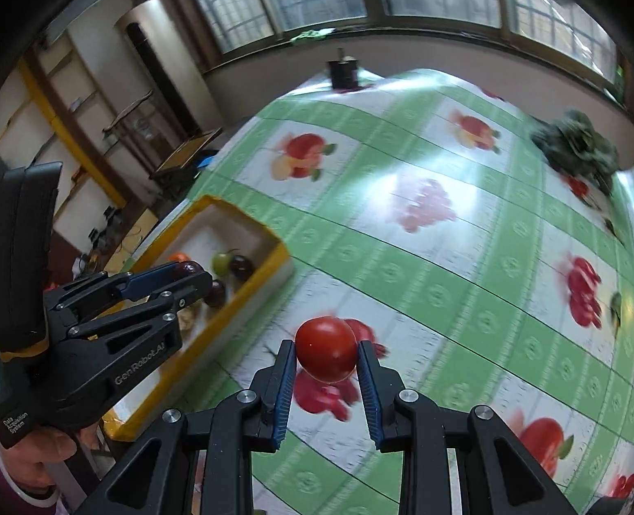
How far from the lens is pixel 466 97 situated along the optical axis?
0.334 m

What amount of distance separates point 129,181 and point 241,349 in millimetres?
2058

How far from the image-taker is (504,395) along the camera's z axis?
138mm

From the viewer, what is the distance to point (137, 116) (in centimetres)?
115.1

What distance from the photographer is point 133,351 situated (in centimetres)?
8.2

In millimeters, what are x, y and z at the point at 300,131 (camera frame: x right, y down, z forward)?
(-27, -196, 356)

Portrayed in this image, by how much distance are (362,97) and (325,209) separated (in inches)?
8.85

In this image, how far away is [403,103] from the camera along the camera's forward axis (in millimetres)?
341

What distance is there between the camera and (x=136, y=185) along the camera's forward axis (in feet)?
5.253

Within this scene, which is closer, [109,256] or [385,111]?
[385,111]

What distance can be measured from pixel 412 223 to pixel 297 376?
188mm

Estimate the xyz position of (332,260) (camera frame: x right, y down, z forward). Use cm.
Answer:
(1.5, 0.3, 25.4)

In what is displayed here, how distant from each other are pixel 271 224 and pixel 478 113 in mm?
399

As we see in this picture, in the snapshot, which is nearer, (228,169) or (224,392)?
(224,392)

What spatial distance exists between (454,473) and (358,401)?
102 mm

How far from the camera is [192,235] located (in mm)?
332

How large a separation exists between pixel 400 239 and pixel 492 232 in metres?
0.105

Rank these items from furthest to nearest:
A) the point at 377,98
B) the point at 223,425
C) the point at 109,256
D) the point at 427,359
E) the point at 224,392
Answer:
the point at 109,256, the point at 377,98, the point at 224,392, the point at 427,359, the point at 223,425

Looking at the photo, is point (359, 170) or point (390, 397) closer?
point (390, 397)

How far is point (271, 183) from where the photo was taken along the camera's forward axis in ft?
1.107

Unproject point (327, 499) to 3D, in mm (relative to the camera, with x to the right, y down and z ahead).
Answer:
(7, 186, 128)

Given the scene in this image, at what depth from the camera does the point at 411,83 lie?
0.357 m

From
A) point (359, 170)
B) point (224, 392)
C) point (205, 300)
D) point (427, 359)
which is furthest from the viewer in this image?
point (359, 170)
